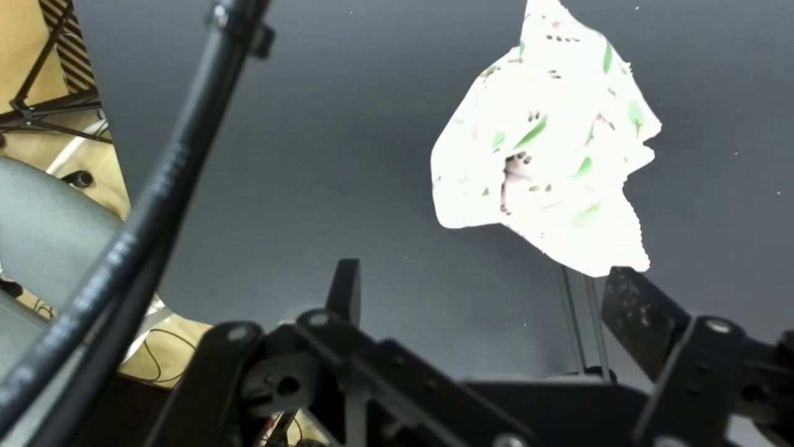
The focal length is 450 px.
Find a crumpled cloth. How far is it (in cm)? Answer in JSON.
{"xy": [545, 143], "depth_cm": 19.2}
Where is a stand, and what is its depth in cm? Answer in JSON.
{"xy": [583, 329], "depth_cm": 55.0}
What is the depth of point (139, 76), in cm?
54.2
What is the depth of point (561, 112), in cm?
18.7
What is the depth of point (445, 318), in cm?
59.8
